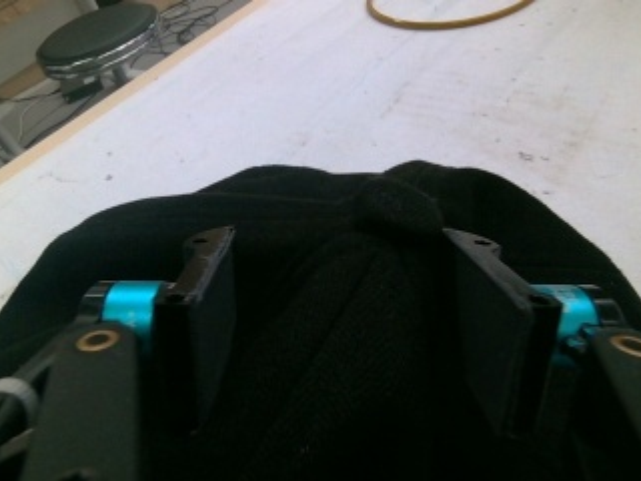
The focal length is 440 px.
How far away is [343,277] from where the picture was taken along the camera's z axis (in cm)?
11.1

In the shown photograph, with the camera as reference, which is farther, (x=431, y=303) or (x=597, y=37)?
(x=597, y=37)

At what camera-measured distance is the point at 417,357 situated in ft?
0.307

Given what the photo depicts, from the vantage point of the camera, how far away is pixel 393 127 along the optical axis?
29.5cm

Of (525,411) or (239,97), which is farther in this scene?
(239,97)

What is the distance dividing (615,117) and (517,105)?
0.054m

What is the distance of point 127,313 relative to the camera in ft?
0.244

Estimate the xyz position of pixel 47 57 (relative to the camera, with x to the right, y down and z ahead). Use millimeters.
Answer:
(-638, -428, 970)

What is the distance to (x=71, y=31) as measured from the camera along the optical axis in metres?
1.053

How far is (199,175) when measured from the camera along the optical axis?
29.9 cm

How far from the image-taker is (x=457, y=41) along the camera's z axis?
356 mm

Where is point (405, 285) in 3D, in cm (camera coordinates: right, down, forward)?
(2.0, 1.1, 10.6)

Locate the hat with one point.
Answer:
(371, 261)

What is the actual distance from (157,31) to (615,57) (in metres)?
1.029

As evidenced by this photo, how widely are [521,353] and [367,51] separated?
1.140ft

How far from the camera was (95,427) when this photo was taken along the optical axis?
50 mm

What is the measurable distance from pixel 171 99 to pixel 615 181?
0.337 m

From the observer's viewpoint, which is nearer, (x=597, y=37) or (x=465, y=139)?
(x=465, y=139)
